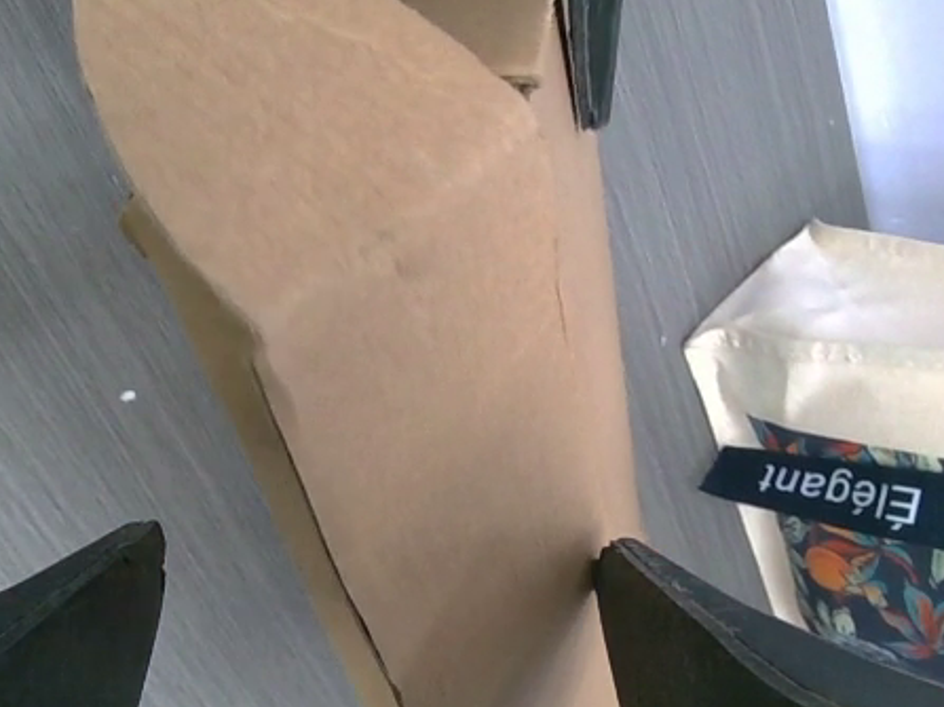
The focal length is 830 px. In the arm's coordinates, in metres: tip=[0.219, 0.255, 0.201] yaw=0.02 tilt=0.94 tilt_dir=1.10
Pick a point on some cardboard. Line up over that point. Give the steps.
Cardboard: pixel (368, 224)
Spot straight below the gripper: (376, 546)
Offset right in the picture ~ -0.028 m
Offset up in the picture ~ 0.048 m
Picture right, in the arm's axes = (cos(yaw), sin(yaw)) = (cos(0.02), sin(0.02)) = (1.000, 0.020)
Picture up, in the arm's axes = (-sin(yaw), cos(yaw)) = (-0.020, 1.000)
Move = offset right * picture right + offset up * picture up = -0.028 * (1.000, 0.020) + 0.048 * (-0.020, 1.000) = (-0.029, 0.047) m
Target = tip + move = (0.219, 0.255) + (-0.029, 0.047) = (0.190, 0.302) m
Distance to move = sqrt((-0.029)**2 + 0.047**2) = 0.055 m
Lined up to begin with (within 0.02 m)? 0.055 >= 0.02, so no
